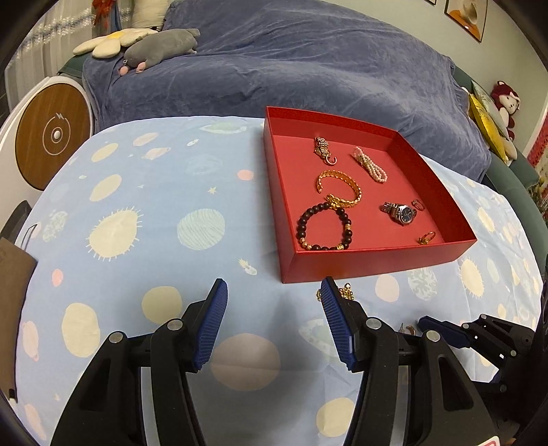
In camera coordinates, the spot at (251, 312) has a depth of 0.151 m.
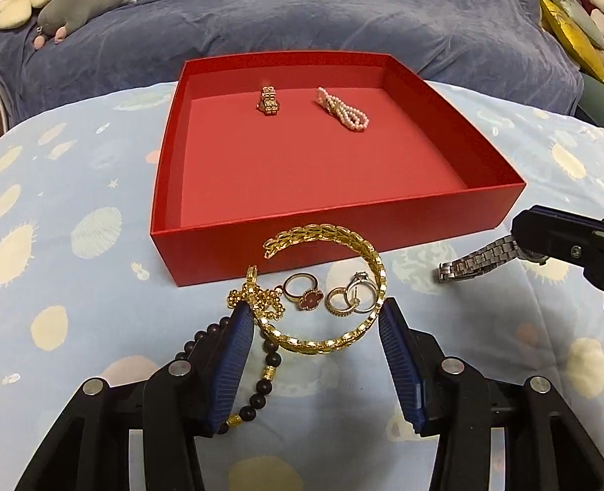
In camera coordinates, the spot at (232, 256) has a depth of 0.158 m.
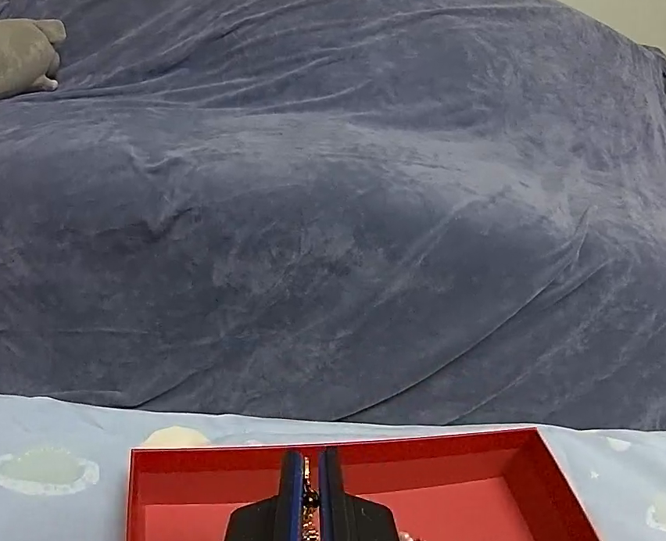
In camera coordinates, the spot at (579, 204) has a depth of 0.882 m.
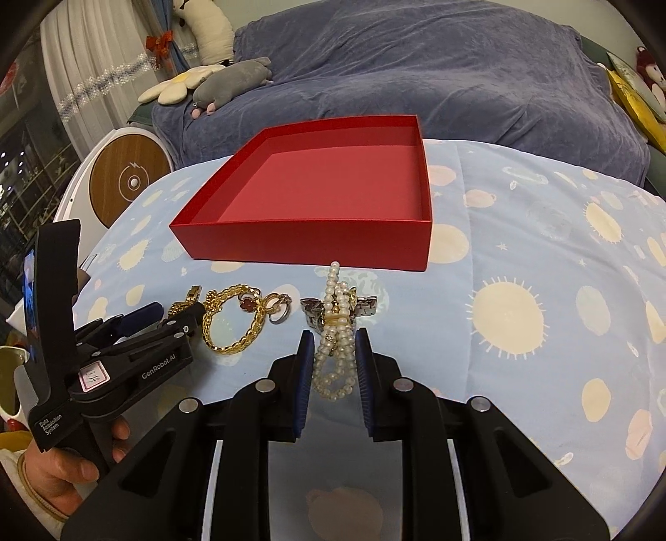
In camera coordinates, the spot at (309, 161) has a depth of 0.340 m.
